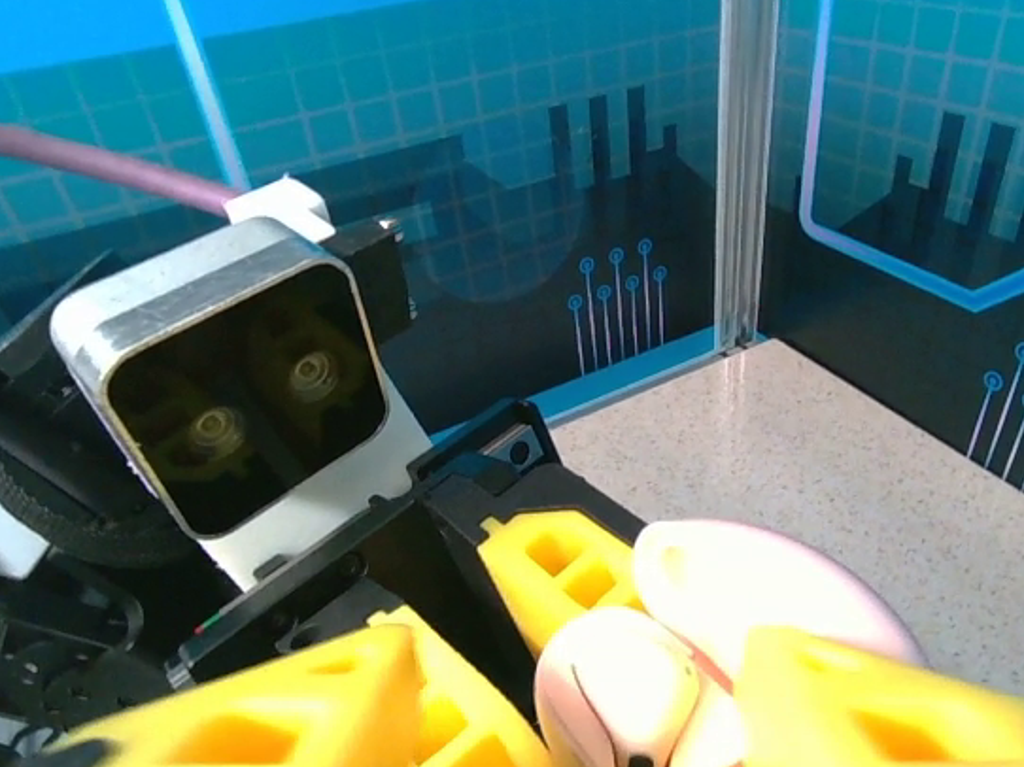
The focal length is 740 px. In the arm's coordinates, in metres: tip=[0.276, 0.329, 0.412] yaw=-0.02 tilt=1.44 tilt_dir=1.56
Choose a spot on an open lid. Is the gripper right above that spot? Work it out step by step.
Open lid: at (766, 586)
Going straight down, the gripper lands at: (583, 687)
Error right in the picture ≈ 0.025 m
Error up in the picture ≈ 0.006 m
Picture right, in the arm's axes = (cos(yaw), sin(yaw)) = (cos(-0.02), sin(-0.02)) = (1.000, -0.020)
Picture up, in the arm's axes = (-sin(yaw), cos(yaw)) = (0.020, 1.000)
Move = error right × picture right + error up × picture up = 0.025 × (1.000, -0.020) + 0.006 × (0.020, 1.000) = (0.025, 0.005) m
New position = tip + move = (0.276, 0.329) + (0.025, 0.005) = (0.301, 0.334) m
Distance to move = √(0.025² + 0.005²) = 0.025 m
Lined up (within 0.02 m)? 0.025 ≥ 0.02, so no
